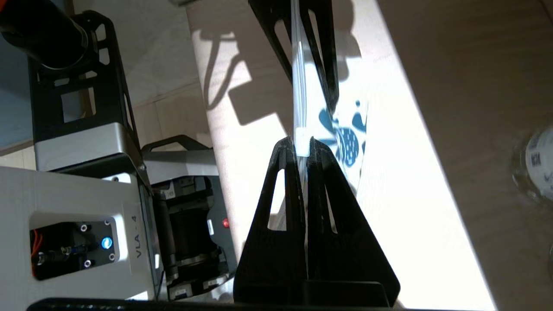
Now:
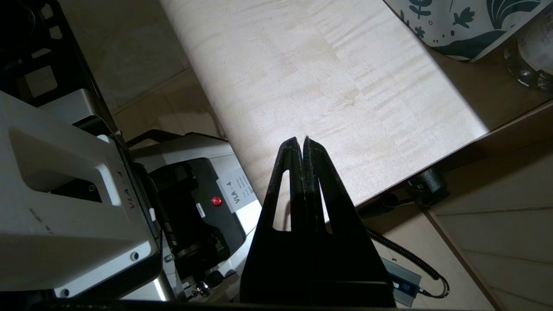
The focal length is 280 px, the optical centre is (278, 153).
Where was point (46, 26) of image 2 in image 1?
[96, 48]
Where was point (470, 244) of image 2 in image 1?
out of view
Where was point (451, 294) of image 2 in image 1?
out of view
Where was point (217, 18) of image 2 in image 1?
[248, 122]
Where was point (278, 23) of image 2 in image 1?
hidden
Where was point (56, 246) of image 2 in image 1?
out of view
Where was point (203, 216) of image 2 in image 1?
[211, 233]
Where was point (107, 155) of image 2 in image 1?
[125, 200]
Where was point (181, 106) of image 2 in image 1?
hidden
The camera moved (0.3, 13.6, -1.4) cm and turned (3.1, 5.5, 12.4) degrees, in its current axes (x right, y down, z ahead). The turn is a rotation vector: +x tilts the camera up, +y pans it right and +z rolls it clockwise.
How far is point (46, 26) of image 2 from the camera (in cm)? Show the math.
In image 1: (96, 48)
Lens distortion: small
Corrected for the turn = (96, 48) rotated by (-3.1, -5.5, -12.4) degrees = (40, 104)
Disparity in y = 104 - 26 = 78 px
Pixels from centre = 104 - 153 = -49 px
Depth = (focal length × move down - pixels from centre × move ahead) / disparity = (280 × 13.6 - (-49) × (-1.4)) / 78 = (3808 - 68.6) / 78 = 3739.4 / 78 = 47.9 cm
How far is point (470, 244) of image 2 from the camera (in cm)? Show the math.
In image 1: out of view, so can't triangulate
Estimated depth ≈ 81.3 cm
